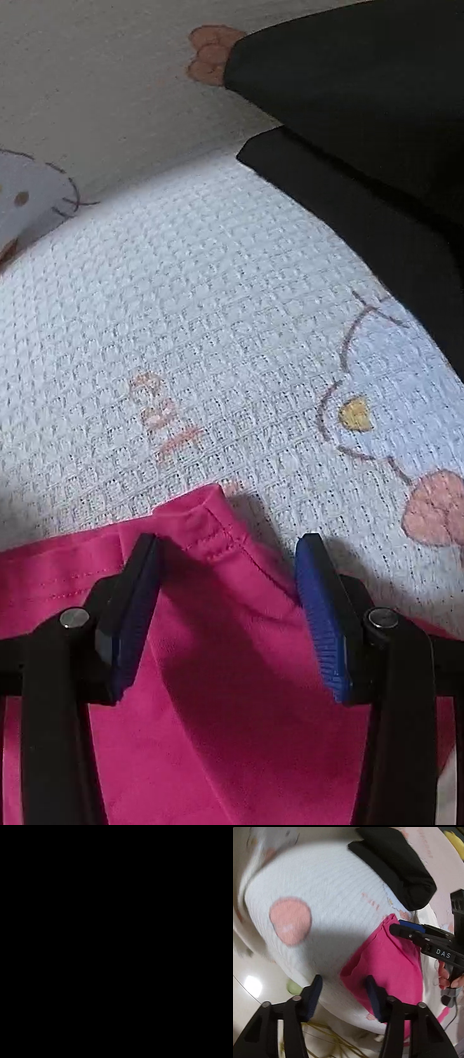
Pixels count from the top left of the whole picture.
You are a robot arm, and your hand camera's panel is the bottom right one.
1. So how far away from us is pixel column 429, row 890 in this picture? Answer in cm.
17.9 cm
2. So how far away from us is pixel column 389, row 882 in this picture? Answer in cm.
20.9 cm
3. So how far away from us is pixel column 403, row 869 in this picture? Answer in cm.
18.0 cm
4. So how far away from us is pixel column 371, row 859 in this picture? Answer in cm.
18.5 cm
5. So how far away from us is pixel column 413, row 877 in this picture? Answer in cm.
18.4 cm
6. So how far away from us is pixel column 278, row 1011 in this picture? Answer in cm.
5.7 cm
